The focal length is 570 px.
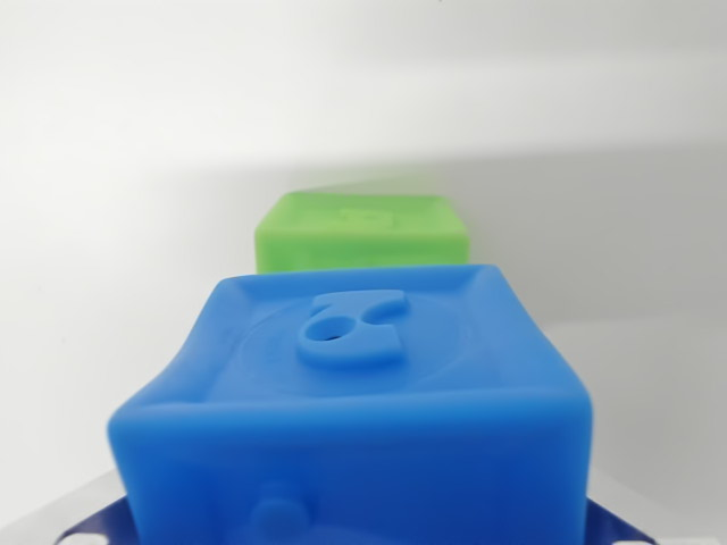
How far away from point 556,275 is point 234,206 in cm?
11.1

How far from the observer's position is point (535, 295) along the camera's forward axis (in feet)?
0.65

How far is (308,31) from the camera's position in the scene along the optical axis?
0.17 meters

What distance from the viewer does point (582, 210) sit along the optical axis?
19.0cm

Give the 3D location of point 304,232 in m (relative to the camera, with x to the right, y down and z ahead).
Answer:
(-0.017, -0.010, 0.142)

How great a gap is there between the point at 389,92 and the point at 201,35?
5.9cm

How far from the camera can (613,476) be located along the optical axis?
0.720 feet

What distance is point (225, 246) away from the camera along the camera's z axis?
0.19m

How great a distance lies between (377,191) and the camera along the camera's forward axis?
0.19 metres

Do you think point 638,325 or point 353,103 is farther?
point 638,325

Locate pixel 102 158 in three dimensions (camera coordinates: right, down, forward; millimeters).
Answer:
(-87, -37, 186)

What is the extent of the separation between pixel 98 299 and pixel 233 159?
0.226ft

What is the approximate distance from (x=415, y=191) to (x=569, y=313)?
69 millimetres

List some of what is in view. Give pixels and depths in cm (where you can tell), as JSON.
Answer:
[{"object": "green cube", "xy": [361, 233], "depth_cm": 14.2}, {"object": "blue cube", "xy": [364, 397]}]

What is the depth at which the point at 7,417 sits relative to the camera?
0.21 metres

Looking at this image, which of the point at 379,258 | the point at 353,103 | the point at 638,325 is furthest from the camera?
the point at 638,325

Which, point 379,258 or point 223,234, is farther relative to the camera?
point 223,234

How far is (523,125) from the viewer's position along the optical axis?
18.3 centimetres
